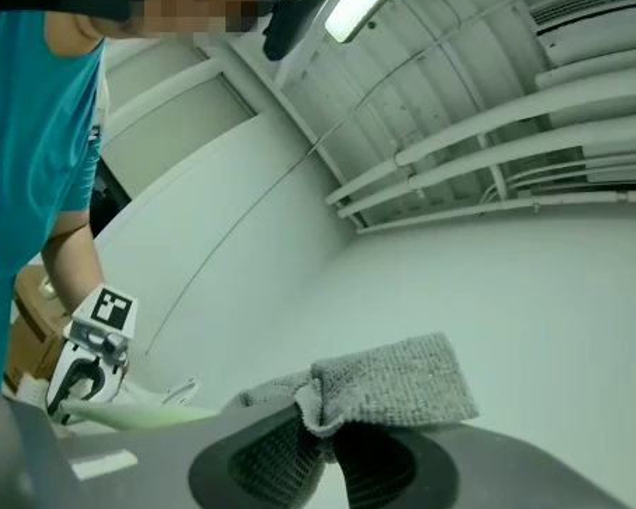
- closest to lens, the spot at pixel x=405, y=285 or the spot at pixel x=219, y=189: spot at pixel x=405, y=285
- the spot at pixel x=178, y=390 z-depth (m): 1.0
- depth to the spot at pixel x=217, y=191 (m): 1.7
